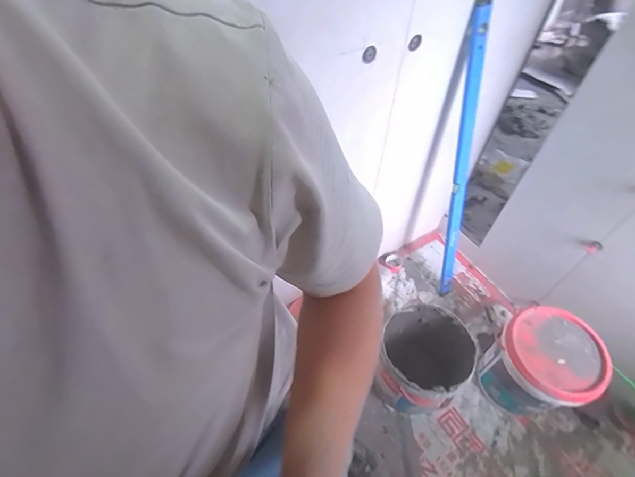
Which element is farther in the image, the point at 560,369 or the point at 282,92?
the point at 560,369

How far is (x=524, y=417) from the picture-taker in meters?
1.374

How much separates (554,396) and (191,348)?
4.072 feet

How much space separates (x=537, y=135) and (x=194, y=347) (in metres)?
2.649

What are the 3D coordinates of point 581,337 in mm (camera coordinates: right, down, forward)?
(856, 321, 1169)

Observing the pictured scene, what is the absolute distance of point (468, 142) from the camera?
1219mm

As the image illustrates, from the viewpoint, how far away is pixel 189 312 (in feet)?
0.656

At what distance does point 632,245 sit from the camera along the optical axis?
3.935ft

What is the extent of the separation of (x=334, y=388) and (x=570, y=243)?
55.35 inches

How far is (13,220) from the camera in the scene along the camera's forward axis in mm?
140

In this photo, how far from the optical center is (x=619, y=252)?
1.234 meters

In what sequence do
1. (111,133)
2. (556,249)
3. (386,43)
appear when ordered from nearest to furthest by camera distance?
(111,133)
(386,43)
(556,249)

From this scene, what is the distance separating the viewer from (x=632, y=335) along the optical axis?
4.104 ft

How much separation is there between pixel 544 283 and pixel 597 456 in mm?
625

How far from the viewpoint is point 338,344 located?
0.347 metres

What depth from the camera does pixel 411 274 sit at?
174.7 centimetres

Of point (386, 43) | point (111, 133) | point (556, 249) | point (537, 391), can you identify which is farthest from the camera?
point (556, 249)

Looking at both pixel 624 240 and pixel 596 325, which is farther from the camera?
pixel 596 325

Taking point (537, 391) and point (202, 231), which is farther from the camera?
point (537, 391)

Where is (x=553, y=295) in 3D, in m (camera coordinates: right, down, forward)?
(0.957, 0.232, 1.463)

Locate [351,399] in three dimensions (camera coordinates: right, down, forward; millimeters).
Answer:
(31, 146, 327)

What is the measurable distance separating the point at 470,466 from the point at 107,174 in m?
1.519

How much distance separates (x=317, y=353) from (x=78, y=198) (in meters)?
0.262
